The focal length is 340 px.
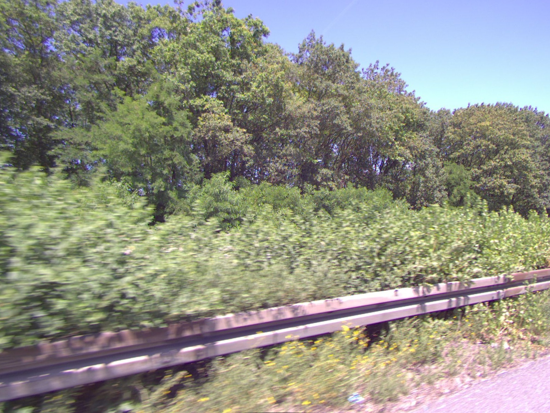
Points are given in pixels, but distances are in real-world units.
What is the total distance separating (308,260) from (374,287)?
88 centimetres

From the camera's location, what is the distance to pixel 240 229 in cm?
358

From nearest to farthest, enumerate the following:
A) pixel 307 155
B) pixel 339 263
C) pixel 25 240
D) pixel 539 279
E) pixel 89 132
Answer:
1. pixel 25 240
2. pixel 339 263
3. pixel 539 279
4. pixel 89 132
5. pixel 307 155

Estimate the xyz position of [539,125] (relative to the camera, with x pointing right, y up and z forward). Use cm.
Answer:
(4906, 1433, 6209)

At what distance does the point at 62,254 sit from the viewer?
223cm

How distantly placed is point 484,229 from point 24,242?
5.20m

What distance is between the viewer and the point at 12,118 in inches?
1526

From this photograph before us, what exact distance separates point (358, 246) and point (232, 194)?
24582mm

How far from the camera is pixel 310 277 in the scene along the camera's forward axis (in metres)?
3.00

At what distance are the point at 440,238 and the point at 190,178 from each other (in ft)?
97.5

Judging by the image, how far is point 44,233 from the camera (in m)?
1.93

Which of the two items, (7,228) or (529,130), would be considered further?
(529,130)

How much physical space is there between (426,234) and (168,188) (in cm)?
2380

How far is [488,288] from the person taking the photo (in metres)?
4.29

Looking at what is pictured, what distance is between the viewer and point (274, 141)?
3990cm

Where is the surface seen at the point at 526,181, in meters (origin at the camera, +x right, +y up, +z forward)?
(37.25, 3.59, 49.67)

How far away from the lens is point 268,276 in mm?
2678

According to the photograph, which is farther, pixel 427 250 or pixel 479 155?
pixel 479 155

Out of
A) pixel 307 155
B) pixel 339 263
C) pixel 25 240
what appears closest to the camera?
pixel 25 240

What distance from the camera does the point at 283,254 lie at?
3958 mm

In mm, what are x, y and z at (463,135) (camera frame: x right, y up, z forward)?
(30592, 11010, 54669)

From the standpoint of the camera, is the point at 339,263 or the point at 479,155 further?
the point at 479,155

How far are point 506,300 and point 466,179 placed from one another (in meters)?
51.7
